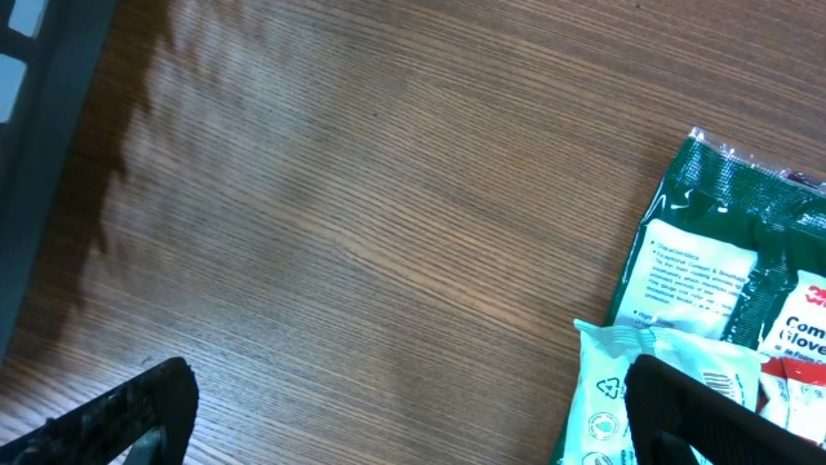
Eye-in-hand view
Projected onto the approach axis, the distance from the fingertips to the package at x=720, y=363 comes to 2.7 in.
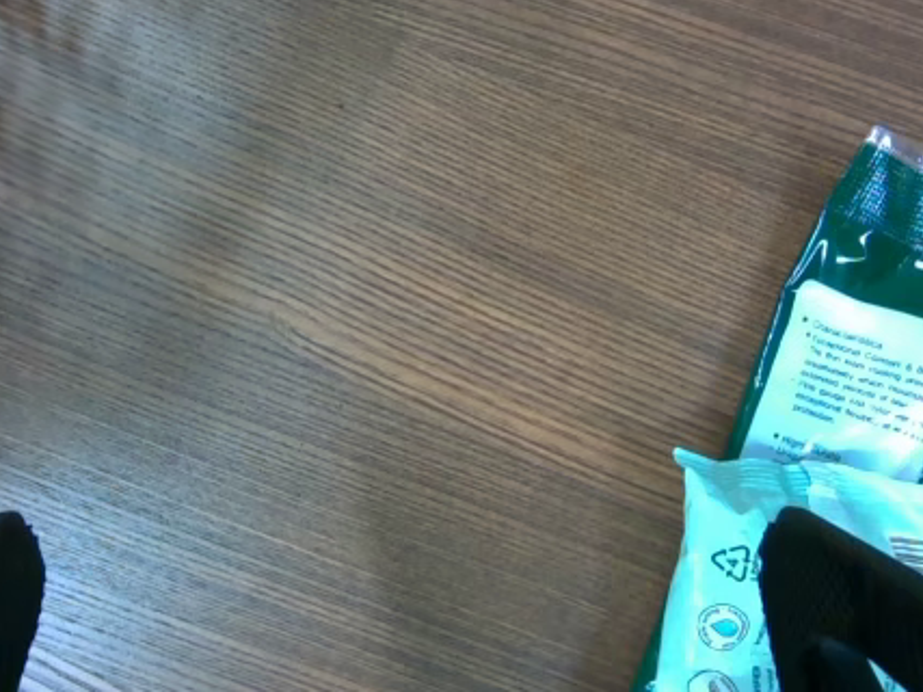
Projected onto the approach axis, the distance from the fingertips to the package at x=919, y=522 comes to 2.7 in.
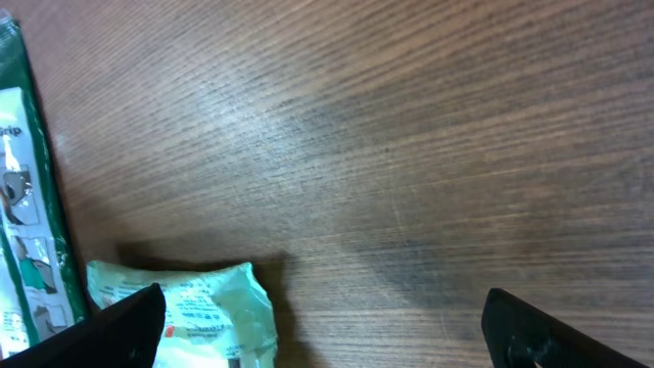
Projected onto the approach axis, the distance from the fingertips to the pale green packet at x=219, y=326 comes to 1.2 in.
